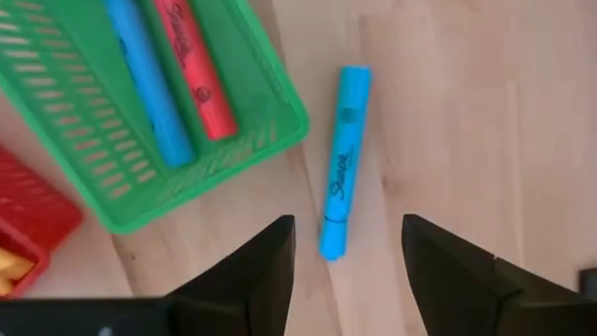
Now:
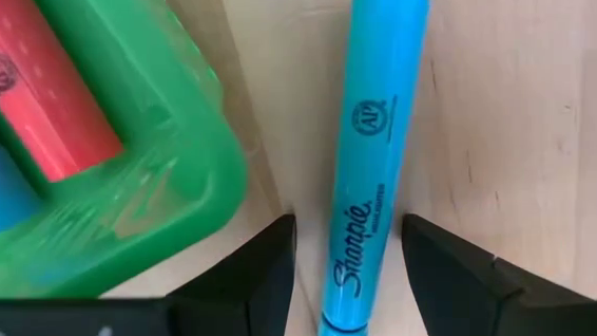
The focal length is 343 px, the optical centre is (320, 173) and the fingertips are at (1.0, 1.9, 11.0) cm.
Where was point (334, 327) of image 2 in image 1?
[330, 219]
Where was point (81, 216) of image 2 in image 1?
[210, 164]
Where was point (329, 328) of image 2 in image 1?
[327, 220]
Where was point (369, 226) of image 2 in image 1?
[347, 164]
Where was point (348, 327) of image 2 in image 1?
[337, 219]
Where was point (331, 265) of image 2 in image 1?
[329, 186]
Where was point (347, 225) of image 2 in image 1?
[337, 163]
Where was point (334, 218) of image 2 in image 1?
[334, 162]
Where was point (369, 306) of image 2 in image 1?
[349, 205]
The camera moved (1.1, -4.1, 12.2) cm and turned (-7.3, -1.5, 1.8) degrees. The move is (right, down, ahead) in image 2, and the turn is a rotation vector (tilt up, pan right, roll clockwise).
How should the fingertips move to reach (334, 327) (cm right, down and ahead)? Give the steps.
In image 1: (330, 219)
Lens distortion: small
With the camera's turn undone = (330, 219) rotated by (7.3, 1.5, -1.8) degrees = (340, 175)
Disparity in y = 175 − 327 = -152 px
Pixels from centre = 175 − 173 = 2 px
Depth = (focal length × move down − pixels from centre × move ahead) / disparity = (343 × (-4.1) − 2 × 12.2) / (-152) = (-1406.3 − 24.4) / (-152) = -1430.7 / (-152) = 9.4 cm
Right of the camera = (x − centre x) × depth / focal length = (334 − 320) × 9.4 / 343 = 0.4 cm
Down from the camera = (y − centre y) × depth / focal length = (327 − 173) × 9.4 / 343 = 4.2 cm
From the fingertips = (right, down, depth) − fingertips = (0.4, 4.2, 9.4) − (1.0, 1.9, 11.0) = (-0.6, 2.3, -1.6) cm
Between the fingers? maybe
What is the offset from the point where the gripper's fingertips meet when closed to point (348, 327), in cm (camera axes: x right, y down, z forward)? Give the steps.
In image 1: (337, 219)
Lens distortion: small
With the camera's turn undone = (337, 219) rotated by (7.3, 1.5, -1.8) degrees = (347, 174)
Disparity in y = 174 − 327 = -153 px
Pixels from centre = 174 − 173 = 1 px
Depth = (focal length × move down − pixels from centre × move ahead) / disparity = (343 × (-4.1) − 1 × 12.2) / (-153) = (-1406.3 − 12.2) / (-153) = -1418.5 / (-153) = 9.3 cm
Right of the camera = (x − centre x) × depth / focal length = (348 − 320) × 9.3 / 343 = 0.8 cm
Down from the camera = (y − centre y) × depth / focal length = (327 − 173) × 9.3 / 343 = 4.2 cm
From the fingertips = (right, down, depth) − fingertips = (0.8, 4.2, 9.3) − (1.0, 1.9, 11.0) = (-0.2, 2.3, -1.7) cm
Between the fingers? maybe
